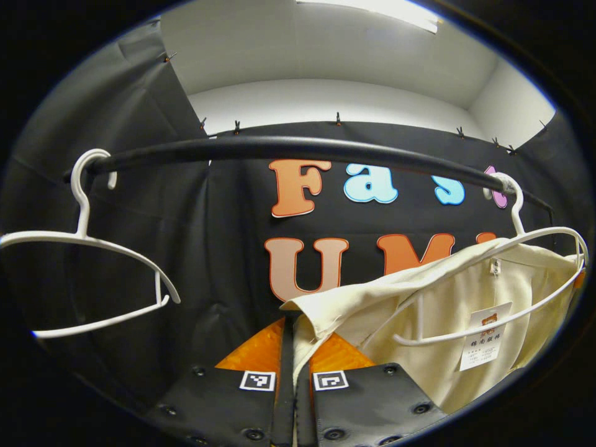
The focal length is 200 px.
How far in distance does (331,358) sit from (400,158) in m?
0.162

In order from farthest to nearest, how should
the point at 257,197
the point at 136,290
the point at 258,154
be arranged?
the point at 257,197, the point at 136,290, the point at 258,154

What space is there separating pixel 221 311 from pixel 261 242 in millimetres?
394

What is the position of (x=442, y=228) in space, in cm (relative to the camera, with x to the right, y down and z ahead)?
(61.3, 2.0, 67.7)

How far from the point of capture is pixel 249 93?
170.2 cm

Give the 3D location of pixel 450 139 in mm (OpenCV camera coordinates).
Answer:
(943, -588, 846)

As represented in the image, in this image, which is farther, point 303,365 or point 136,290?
point 136,290

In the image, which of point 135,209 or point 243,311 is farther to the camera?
point 243,311

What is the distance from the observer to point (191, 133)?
78.7 cm

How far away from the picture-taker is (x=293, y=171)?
0.901 metres

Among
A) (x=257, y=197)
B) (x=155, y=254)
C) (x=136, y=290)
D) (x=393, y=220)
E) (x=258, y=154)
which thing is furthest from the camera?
(x=257, y=197)

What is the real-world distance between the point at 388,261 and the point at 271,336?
69.1 centimetres

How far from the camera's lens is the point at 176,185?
68.7 centimetres

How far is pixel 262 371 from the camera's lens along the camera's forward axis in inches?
2.59

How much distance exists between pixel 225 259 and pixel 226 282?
0.112 meters

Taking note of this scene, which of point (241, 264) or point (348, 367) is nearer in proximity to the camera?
point (348, 367)

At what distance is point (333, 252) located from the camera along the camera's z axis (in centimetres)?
73.9

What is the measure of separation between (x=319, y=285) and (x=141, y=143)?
849 mm

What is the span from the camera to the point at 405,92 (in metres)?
1.688

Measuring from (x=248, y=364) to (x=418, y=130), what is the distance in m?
1.331

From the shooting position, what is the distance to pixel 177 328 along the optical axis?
0.523m

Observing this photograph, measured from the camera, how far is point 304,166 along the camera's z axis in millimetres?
902

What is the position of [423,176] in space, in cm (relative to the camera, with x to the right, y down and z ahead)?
(60.0, -25.9, 78.6)
